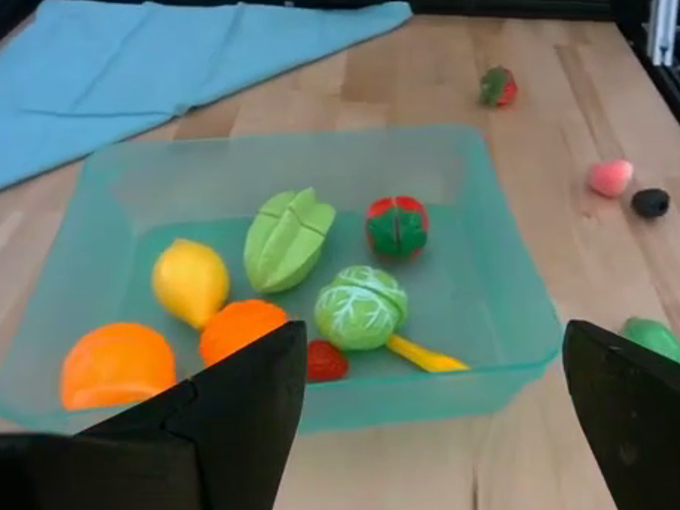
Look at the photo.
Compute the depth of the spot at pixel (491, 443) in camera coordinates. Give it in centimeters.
about 24.8 cm
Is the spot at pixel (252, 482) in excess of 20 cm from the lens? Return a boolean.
false
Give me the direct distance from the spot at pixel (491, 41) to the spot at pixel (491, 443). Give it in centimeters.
about 46.7 cm
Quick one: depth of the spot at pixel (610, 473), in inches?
about 3.3 in
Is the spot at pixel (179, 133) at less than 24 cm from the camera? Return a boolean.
false
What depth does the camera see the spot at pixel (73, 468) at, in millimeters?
about 47 mm
